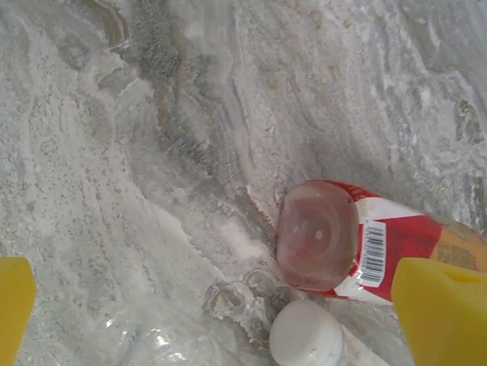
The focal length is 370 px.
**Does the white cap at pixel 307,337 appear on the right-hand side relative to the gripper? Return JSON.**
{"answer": true}

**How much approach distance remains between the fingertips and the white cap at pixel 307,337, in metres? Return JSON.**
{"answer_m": 0.068}

